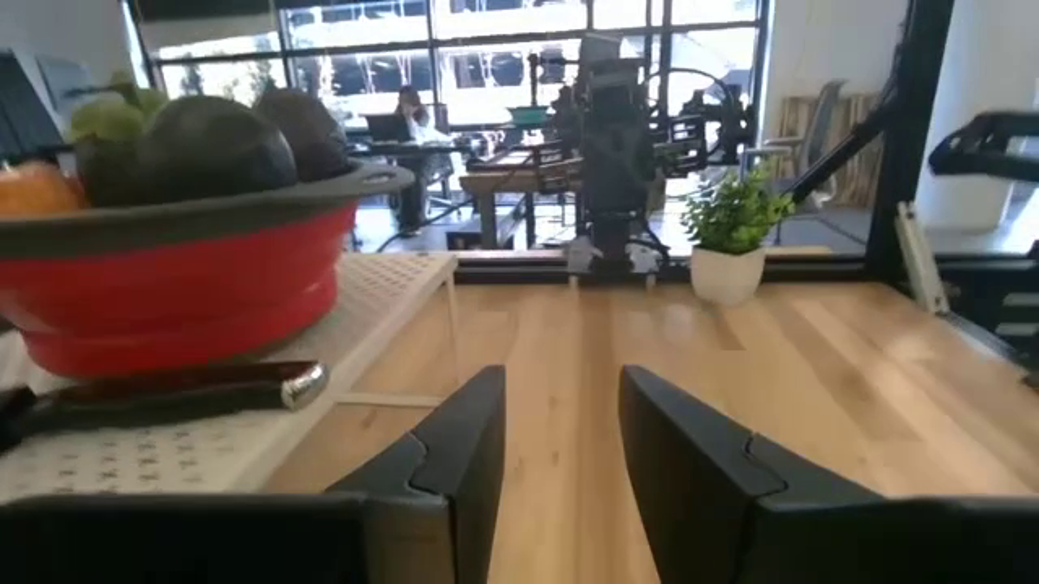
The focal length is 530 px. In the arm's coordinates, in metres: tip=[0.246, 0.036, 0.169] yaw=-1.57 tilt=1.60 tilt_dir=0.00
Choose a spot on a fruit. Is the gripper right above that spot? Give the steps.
Fruit: at (213, 145)
Where the gripper would land: below the image
Gap right in the image ≈ -0.126 m
Gap up in the image ≈ 0.109 m
Image right, in the arm's axes = (cos(yaw), sin(yaw)) = (cos(-1.57), sin(-1.57)) = (0.001, -1.000)
Image up, in the arm's axes = (-sin(yaw), cos(yaw)) = (1.000, 0.001)
Move = gap right · image right + gap up · image up = -0.126 · (0.001, -1.000) + 0.109 · (1.000, 0.001) = (0.109, 0.126) m
New position = tip + move = (0.246, 0.036) + (0.109, 0.126) = (0.355, 0.162) m
Distance to move = √(0.109² + 0.126²) = 0.167 m
Lined up (within 0.02 m)? 0.167 ≥ 0.02, so no
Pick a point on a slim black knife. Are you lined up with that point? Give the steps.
Slim black knife: at (179, 390)
Where the gripper would land: below the image
Gap right in the image ≈ -0.148 m
Gap up in the image ≈ 0.085 m
Image right, in the arm's axes = (cos(yaw), sin(yaw)) = (cos(-1.57), sin(-1.57)) = (0.001, -1.000)
Image up, in the arm's axes = (-sin(yaw), cos(yaw)) = (1.000, 0.001)
Move = gap right · image right + gap up · image up = -0.148 · (0.001, -1.000) + 0.085 · (1.000, 0.001) = (0.085, 0.148) m
New position = tip + move = (0.246, 0.036) + (0.085, 0.148) = (0.331, 0.184) m
Distance to move = √(0.085² + 0.148²) = 0.171 m
Lined up (within 0.02 m)? 0.171 ≥ 0.02, so no
